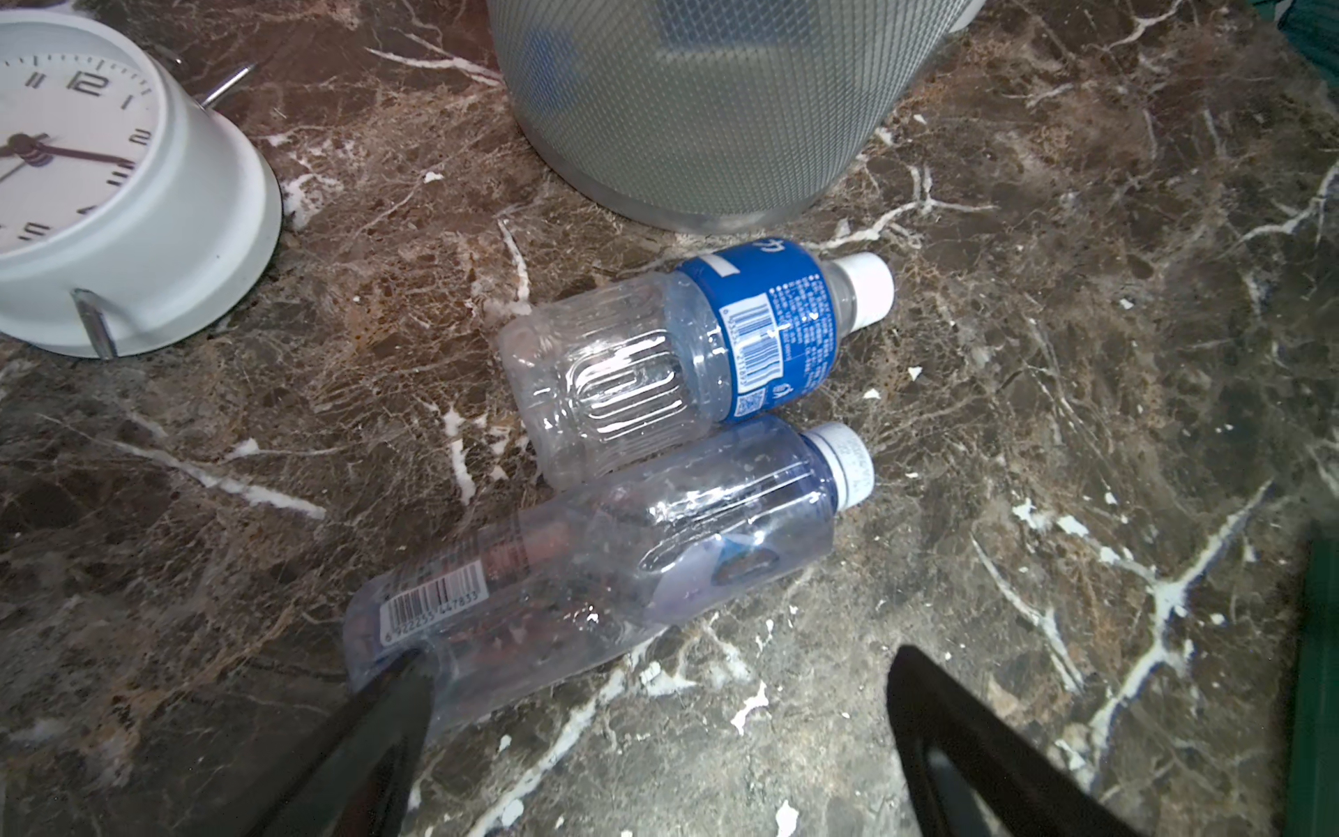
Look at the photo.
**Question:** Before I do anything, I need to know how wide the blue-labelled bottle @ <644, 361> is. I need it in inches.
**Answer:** 2.2 inches

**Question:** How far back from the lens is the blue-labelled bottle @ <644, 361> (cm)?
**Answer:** 16.0 centimetres

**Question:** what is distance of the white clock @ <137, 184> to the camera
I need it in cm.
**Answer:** 15.9 centimetres

